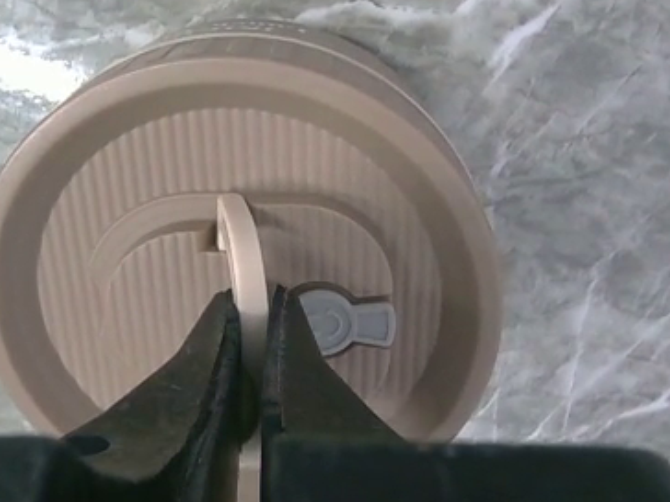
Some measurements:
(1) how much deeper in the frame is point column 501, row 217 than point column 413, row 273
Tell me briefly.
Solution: The gap is 5.6 centimeters.
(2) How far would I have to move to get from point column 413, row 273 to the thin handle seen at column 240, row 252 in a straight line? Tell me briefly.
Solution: Estimated: 4.1 centimeters.
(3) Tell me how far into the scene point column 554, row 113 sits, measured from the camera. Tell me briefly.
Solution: Around 20.2 centimeters.
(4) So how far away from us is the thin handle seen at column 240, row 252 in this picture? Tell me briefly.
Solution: It's about 14.0 centimeters away.
